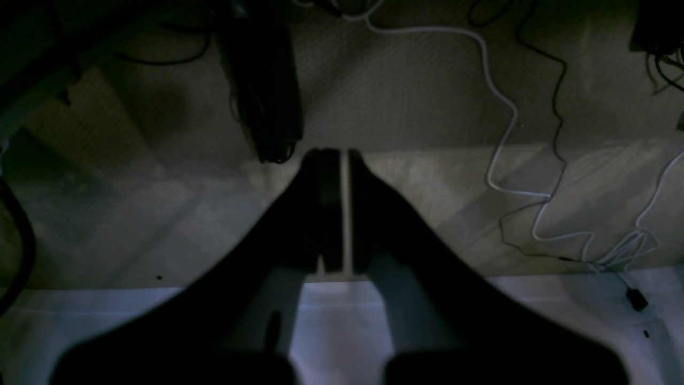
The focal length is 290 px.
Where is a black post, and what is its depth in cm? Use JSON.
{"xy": [267, 97], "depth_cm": 56.9}
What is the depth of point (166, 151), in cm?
71.7
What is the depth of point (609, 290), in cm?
117.4
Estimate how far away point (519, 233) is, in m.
1.013
